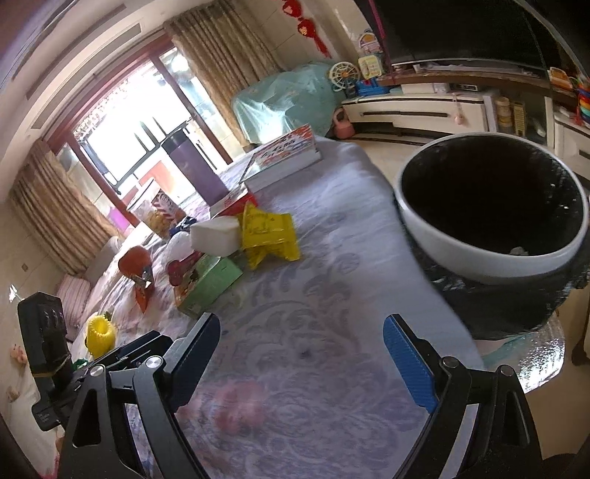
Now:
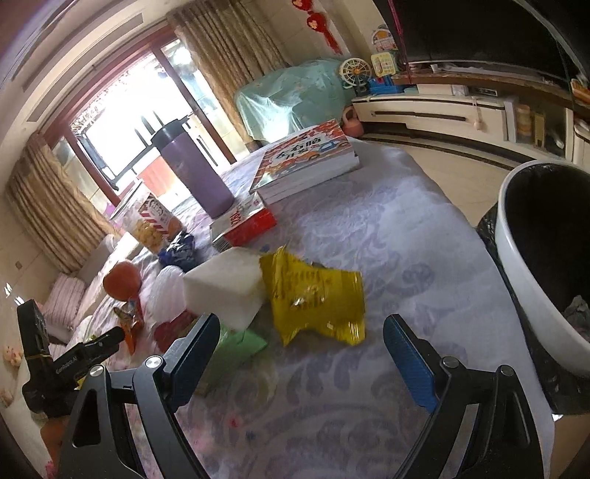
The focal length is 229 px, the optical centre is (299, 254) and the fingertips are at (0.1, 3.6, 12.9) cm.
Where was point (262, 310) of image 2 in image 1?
[241, 253]
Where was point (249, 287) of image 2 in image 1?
[232, 228]
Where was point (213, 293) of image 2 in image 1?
[209, 234]
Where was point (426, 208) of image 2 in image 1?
[353, 181]
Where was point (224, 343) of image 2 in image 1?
[213, 269]
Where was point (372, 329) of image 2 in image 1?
[305, 253]
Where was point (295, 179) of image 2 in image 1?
[272, 172]
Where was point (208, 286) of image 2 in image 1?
[206, 229]
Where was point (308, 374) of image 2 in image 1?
[264, 284]
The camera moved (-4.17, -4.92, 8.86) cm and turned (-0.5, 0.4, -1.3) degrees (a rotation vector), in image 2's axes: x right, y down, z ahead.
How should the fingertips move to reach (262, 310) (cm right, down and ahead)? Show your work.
In image 1: (241, 253)
Lens distortion: small
With the camera's turn undone = (241, 253) rotated by (0.5, -0.4, 1.3) degrees = (239, 250)
Disparity in y = 250 − 310 = -60 px
Pixels from centre = 250 − 254 = -4 px
Depth = (focal length × move down − pixels from centre × move ahead) / disparity = (229 × (-4.92) − (-4) × 8.86) / (-60) = (-1126.68 − (-35.44)) / (-60) = -1091.24 / (-60) = 18.2 cm
Right of the camera ≈ -3.1 cm
Down from the camera ≈ 4.7 cm
From the fingertips = (right, down, depth) − fingertips = (-3.1, 4.7, 18.2) − (0.1, 3.6, 12.9) = (-3.2, 1.1, 5.3) cm
Would closing now pinch that exact spot? no
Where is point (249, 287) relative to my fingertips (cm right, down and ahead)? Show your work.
In image 1: (232, 228)
Lens distortion: small
With the camera's turn undone = (232, 228) rotated by (0.5, -0.4, 1.3) degrees = (231, 224)
Disparity in y = 224 − 287 = -63 px
Pixels from centre = 224 − 254 = -30 px
Depth = (focal length × move down − pixels from centre × move ahead) / disparity = (229 × (-4.92) − (-30) × 8.86) / (-63) = (-1126.68 − (-265.8)) / (-63) = -860.88 / (-63) = 13.7 cm
Right of the camera = (x − centre x) × depth / focal length = (249 − 299) × 13.7 / 229 = -3.0 cm
Down from the camera = (y − centre y) × depth / focal length = (287 − 254) × 13.7 / 229 = 2.0 cm
From the fingertips = (right, down, depth) − fingertips = (-3.0, 2.0, 13.7) − (0.1, 3.6, 12.9) = (-3.1, -1.6, 0.8) cm
Would closing now pinch that exact spot? maybe
